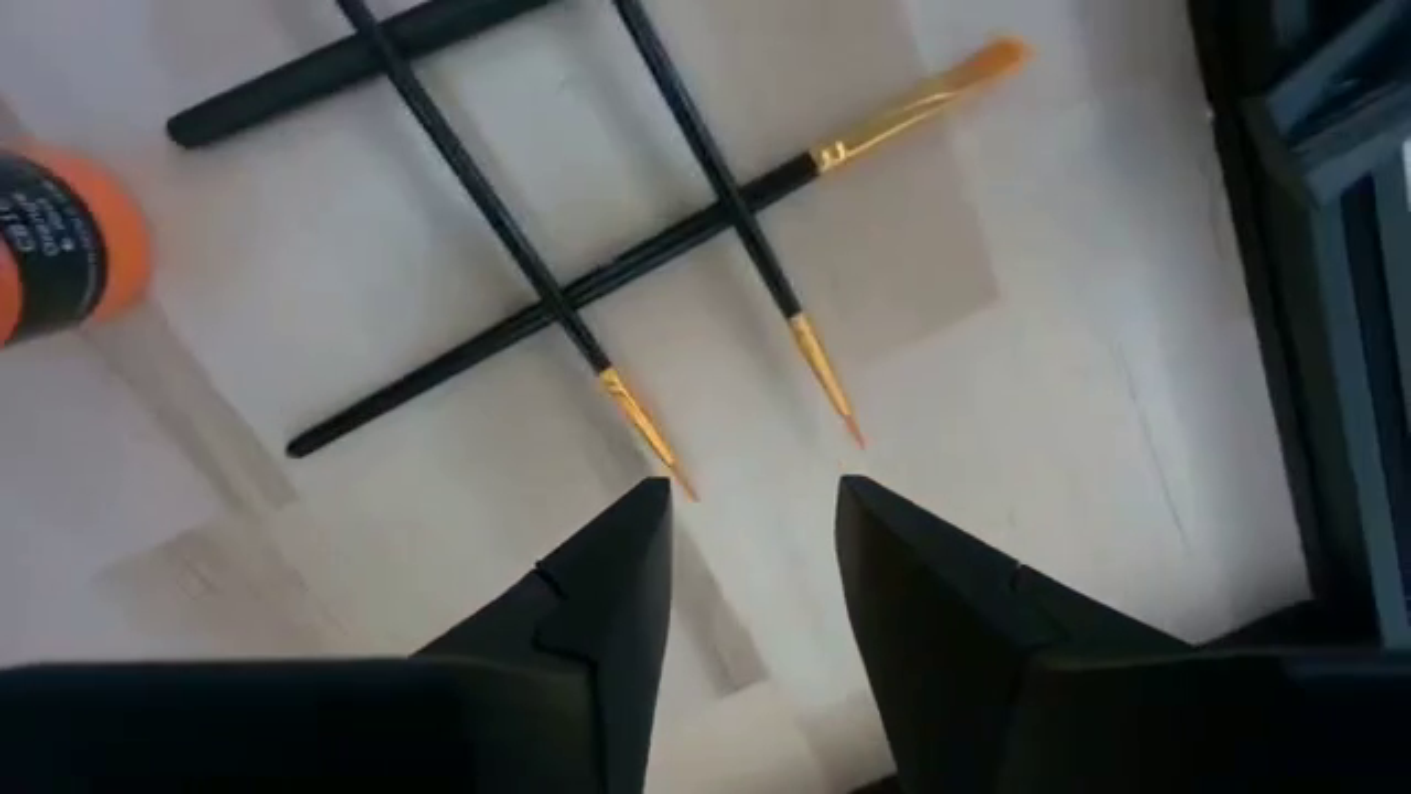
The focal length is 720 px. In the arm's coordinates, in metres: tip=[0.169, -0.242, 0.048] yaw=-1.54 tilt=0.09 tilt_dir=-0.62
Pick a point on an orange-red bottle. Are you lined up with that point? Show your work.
Orange-red bottle: pixel (54, 243)
Spot straight below the gripper: (735, 404)
Offset right in the image ~ -0.119 m
Offset up in the image ~ 0.039 m
Image right, in the arm's axes = (cos(yaw), sin(yaw)) = (cos(-1.54), sin(-1.54)) = (0.031, -1.000)
Image up, in the arm's axes = (-sin(yaw), cos(yaw)) = (1.000, 0.031)
Move = offset right * image right + offset up * image up = -0.119 * (0.031, -1.000) + 0.039 * (1.000, 0.031) = (0.035, 0.120) m
New position = tip + move = (0.169, -0.242) + (0.035, 0.120) = (0.204, -0.122) m
Length of the move = sqrt(0.035**2 + 0.120**2) = 0.125 m
Lined up (within 0.02 m)? 0.125 >= 0.02, so no
